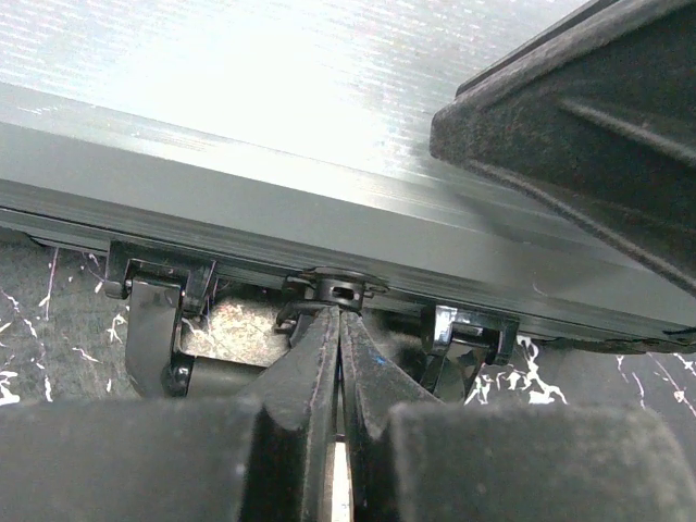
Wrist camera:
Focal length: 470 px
Q1. Could you tell me how far apart the surface at <35, 98> and the surface at <662, 257> really are? A rough figure will do.
A1. 14 centimeters.

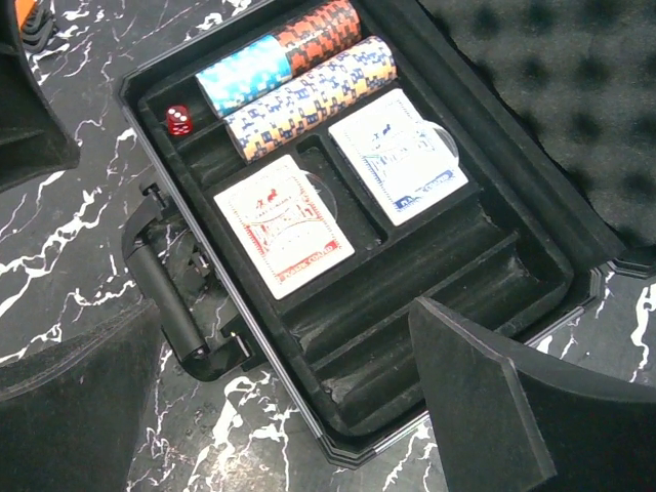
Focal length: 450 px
Q2. Could you tell me how far apart the surface at <538, 358> and the surface at <306, 201> really are? A rough figure will do.
A2. 24 centimeters.

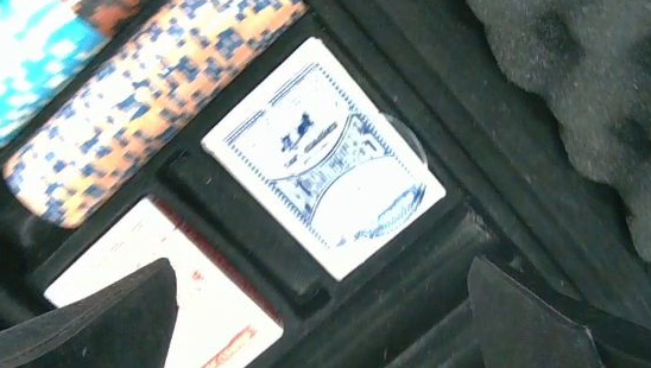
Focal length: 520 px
Q3. Could you tell me how far apart the surface at <335, 134> and the surface at <636, 93> really are? A rough figure will do.
A3. 11 centimeters.

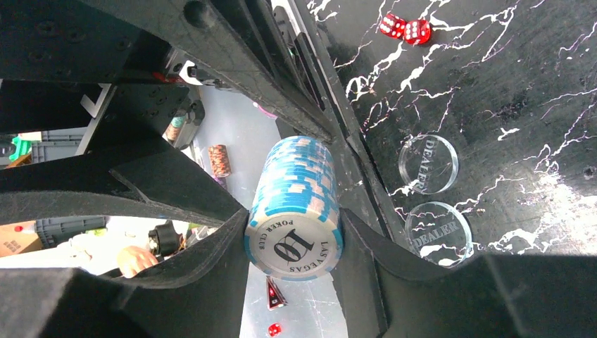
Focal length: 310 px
Q4. Could you tell me how far apart the surface at <359, 83> and the surface at <106, 36> really are? A rough figure will do.
A4. 29 centimeters.

